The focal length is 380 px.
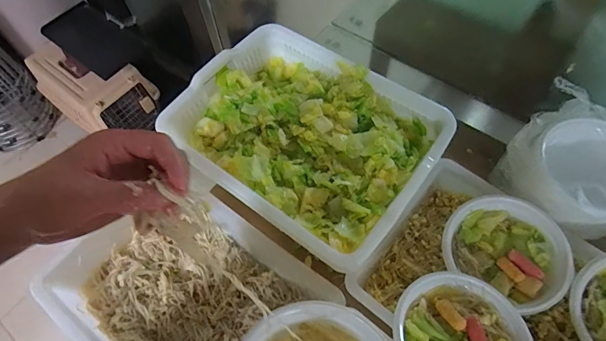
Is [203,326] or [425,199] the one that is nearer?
[203,326]

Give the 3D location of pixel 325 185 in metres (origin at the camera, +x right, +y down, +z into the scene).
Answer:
(0.036, 0.024, 0.606)

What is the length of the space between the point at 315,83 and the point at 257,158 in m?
0.200

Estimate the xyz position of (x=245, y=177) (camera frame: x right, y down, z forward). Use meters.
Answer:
(-0.091, 0.011, 0.598)

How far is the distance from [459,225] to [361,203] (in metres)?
0.156

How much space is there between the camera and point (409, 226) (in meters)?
0.641

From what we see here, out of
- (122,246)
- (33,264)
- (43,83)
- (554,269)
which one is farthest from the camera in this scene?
(43,83)

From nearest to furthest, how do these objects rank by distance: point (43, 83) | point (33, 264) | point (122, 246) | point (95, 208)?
1. point (95, 208)
2. point (33, 264)
3. point (122, 246)
4. point (43, 83)

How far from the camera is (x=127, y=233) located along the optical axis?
2.234 feet

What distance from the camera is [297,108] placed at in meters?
0.683

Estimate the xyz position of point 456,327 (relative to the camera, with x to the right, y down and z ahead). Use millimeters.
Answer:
(194, 199, 481)

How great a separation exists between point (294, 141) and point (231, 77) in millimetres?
190

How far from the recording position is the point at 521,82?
0.982 metres

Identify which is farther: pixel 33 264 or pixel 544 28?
pixel 544 28

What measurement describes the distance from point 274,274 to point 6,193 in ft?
1.487

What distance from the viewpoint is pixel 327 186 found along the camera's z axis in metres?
0.605

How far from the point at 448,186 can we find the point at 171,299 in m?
0.508

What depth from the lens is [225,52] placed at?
2.393ft

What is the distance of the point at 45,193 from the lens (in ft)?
0.824

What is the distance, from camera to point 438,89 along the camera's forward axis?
1.078m

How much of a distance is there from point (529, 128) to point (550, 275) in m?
0.235

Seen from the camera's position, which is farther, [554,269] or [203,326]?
[203,326]

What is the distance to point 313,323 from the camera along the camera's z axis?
15.70 inches
